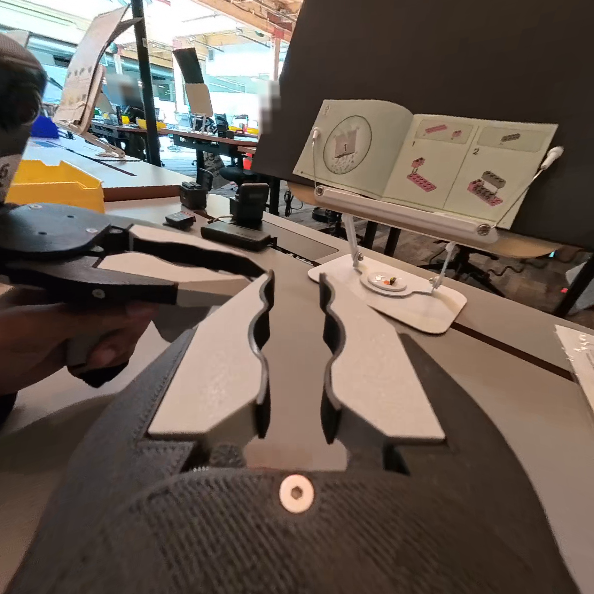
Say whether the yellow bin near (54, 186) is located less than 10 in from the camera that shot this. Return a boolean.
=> False
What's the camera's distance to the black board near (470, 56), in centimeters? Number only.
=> 29.7
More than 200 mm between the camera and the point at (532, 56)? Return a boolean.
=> True
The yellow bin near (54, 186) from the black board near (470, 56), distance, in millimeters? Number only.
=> 537
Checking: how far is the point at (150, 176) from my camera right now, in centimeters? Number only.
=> 89.4
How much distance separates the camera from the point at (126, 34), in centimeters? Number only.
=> 495.9
